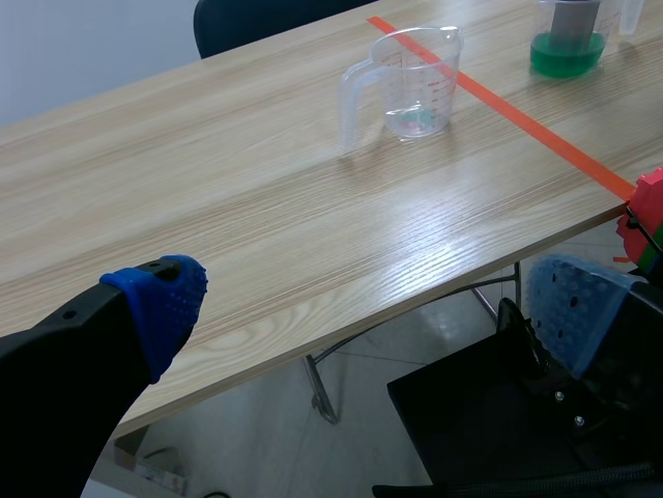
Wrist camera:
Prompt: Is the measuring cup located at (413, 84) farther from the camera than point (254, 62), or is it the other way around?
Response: Of the measuring cup located at (413, 84) and point (254, 62), the one farther from the camera is point (254, 62).

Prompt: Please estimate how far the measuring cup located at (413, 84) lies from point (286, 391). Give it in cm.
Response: The straight-line distance between the measuring cup located at (413, 84) and point (286, 391) is 86.9 cm.

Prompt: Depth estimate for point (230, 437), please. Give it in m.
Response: The range from the camera to point (230, 437) is 1.010 m.

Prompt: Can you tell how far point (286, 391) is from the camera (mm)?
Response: Point (286, 391) sits 1060 mm from the camera.

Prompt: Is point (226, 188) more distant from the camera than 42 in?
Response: no

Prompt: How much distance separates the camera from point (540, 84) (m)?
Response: From the lens, point (540, 84) is about 0.474 m away.

